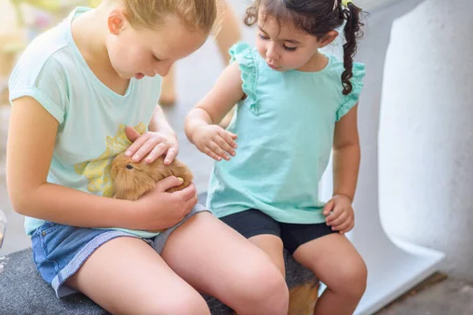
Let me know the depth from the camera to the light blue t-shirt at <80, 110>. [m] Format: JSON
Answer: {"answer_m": 2.00}
